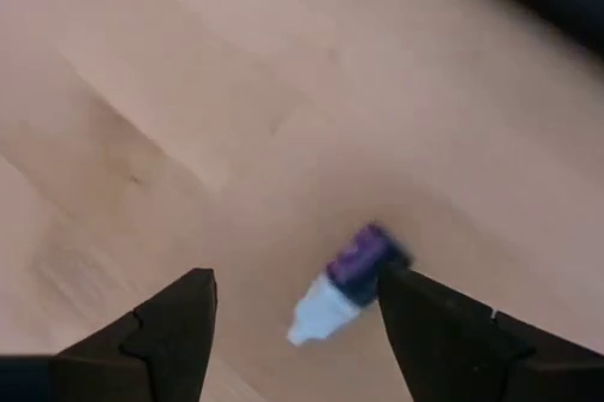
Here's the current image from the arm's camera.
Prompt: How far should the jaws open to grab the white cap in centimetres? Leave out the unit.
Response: 1.6

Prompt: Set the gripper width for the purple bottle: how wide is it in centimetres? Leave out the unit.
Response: 1.7

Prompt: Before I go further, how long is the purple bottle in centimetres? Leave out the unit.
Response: 5.1

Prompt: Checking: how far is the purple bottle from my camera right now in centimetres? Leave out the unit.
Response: 12.8

